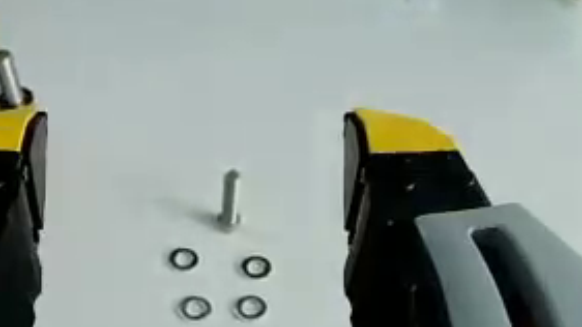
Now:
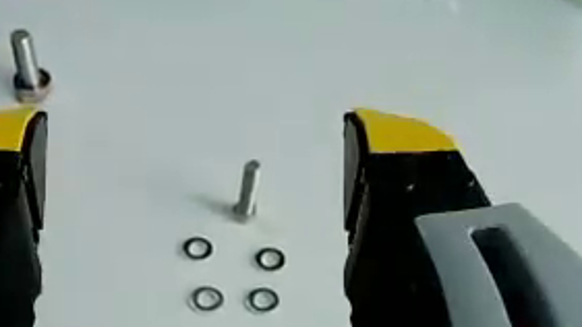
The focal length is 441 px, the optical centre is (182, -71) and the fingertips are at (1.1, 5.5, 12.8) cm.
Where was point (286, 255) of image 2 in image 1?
[272, 263]
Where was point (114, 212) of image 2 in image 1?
[102, 225]
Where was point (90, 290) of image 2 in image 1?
[83, 302]
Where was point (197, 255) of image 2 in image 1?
[184, 265]
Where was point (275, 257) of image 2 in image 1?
[261, 265]
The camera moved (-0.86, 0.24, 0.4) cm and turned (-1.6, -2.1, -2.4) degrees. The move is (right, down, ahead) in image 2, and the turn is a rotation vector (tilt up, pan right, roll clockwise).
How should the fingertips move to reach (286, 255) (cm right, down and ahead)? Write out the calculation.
Match in image 1: (272, 263)
Lens distortion: too large to triangulate
Estimated depth ≈ 21.4 cm
Right of the camera ≈ 6.5 cm
Down from the camera ≈ 20.4 cm
Offset = (right, down, depth) - fingertips = (6.5, 20.4, 21.4) - (1.1, 5.5, 12.8) = (5.4, 14.9, 8.6) cm
Between the fingers? no
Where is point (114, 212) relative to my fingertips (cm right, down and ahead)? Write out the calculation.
Match in image 1: (102, 225)
Lens distortion: too large to triangulate
Estimated depth ≈ 25.0 cm
Right of the camera ≈ -4.6 cm
Down from the camera ≈ 19.1 cm
Offset = (right, down, depth) - fingertips = (-4.6, 19.1, 25.0) - (1.1, 5.5, 12.8) = (-5.7, 13.6, 12.2) cm
Between the fingers? no
